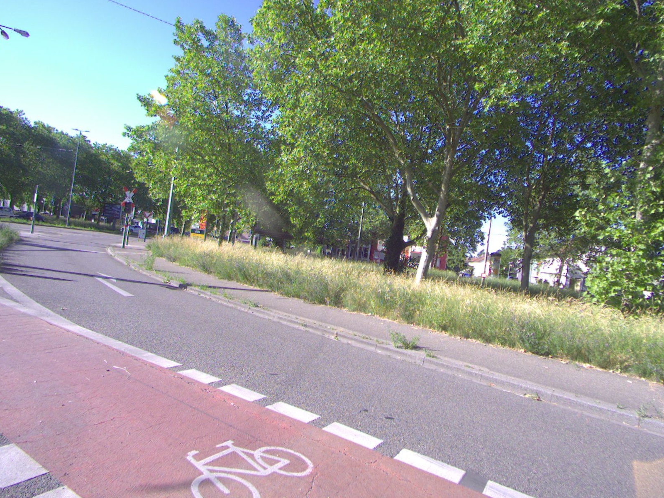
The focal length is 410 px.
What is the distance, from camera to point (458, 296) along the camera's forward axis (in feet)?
32.0

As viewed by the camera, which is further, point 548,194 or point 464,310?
point 548,194

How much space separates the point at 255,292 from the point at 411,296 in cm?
498

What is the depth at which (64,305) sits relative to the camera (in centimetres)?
787

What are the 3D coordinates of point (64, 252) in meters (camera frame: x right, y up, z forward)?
(-13.01, -0.16, 20.60)

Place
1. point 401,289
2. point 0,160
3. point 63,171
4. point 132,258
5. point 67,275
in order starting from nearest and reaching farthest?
point 401,289
point 67,275
point 132,258
point 0,160
point 63,171

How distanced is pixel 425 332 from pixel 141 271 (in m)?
12.3

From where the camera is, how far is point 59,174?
242 feet

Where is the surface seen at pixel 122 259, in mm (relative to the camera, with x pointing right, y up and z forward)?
(-10096, -482, 20288)

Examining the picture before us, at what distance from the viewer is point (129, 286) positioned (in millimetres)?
11947

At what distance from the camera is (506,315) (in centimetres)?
867

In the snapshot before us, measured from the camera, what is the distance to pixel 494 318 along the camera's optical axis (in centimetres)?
914

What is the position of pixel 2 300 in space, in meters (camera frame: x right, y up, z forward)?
(-5.85, -0.90, 7.57)

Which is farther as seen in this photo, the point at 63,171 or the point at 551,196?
the point at 63,171

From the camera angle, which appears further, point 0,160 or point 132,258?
point 0,160

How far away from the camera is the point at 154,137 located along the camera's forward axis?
2474cm

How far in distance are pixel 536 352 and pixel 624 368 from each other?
4.72 ft

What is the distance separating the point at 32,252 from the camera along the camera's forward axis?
1777 centimetres

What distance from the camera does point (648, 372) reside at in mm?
6712

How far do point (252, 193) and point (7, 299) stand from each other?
60.9 feet

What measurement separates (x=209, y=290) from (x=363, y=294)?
4536 millimetres

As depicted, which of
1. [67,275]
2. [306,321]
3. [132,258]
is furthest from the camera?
[132,258]

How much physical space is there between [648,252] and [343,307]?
8.92 meters
